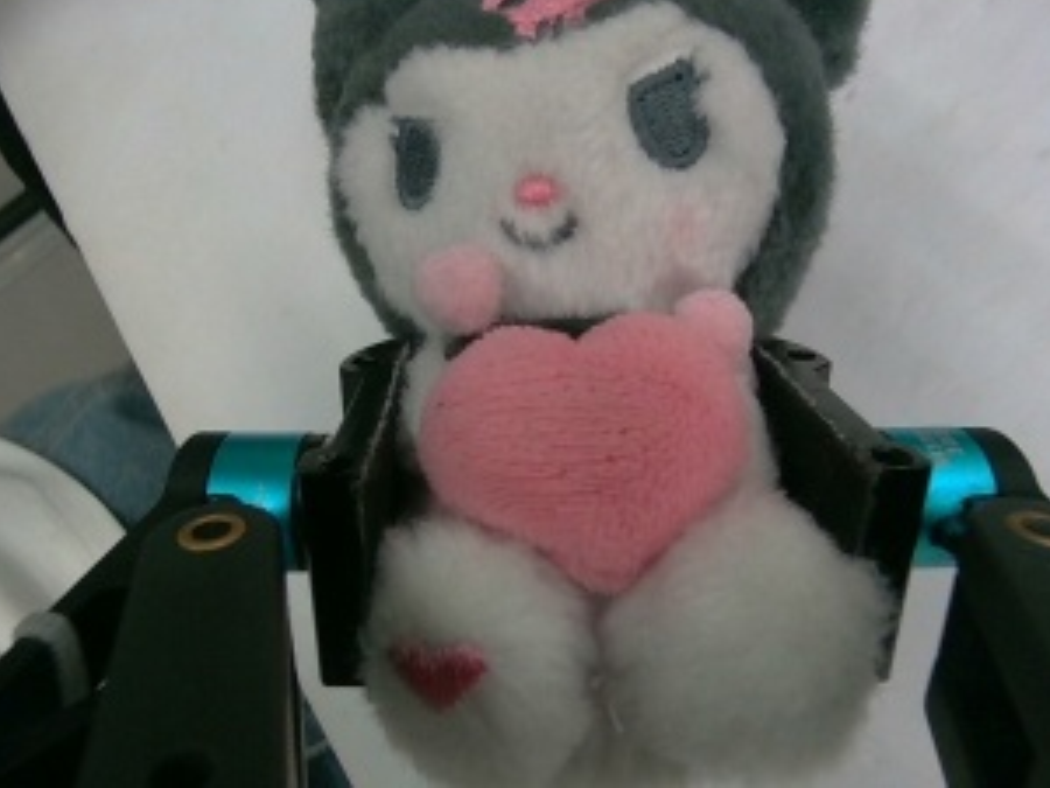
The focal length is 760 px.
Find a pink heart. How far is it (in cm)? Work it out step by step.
Position in the image: (582, 432)
Opposite edges: (525, 540), (651, 318)
Span in the image = √((651 − 525)² + (540 − 318)²) = 255 px
Actual span ≈ 2.5 cm
Distance = focal length × actual span ÷ span in the image = 760 × 2.5 ÷ 255 = 7.5 cm
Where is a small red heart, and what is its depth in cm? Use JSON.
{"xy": [442, 674], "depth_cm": 7.2}
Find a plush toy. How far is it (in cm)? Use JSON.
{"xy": [624, 639], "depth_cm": 7.1}
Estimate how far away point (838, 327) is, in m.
0.156
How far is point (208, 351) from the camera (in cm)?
21.7
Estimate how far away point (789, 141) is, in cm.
8.6
